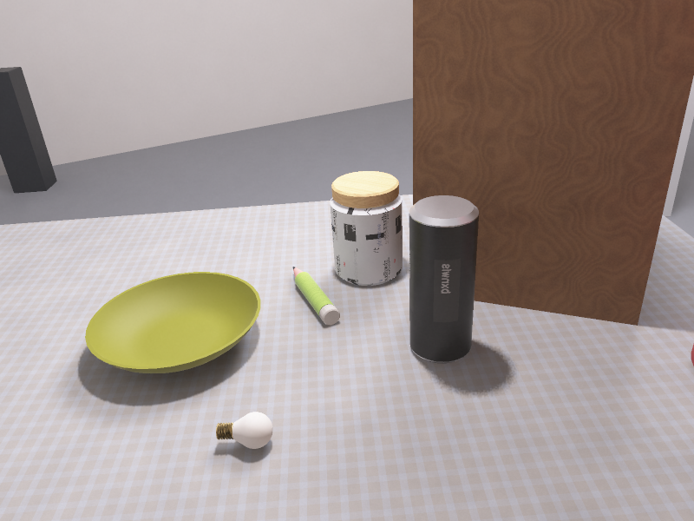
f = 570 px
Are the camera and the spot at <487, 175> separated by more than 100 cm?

No

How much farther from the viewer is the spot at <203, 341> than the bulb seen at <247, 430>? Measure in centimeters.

12

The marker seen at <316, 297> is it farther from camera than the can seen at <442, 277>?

Yes

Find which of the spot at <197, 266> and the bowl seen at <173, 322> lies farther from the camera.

spot at <197, 266>

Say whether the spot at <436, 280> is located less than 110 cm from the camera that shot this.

Yes

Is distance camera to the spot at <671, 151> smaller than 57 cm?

Yes

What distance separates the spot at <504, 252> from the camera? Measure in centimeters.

53

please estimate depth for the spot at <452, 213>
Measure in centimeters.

43

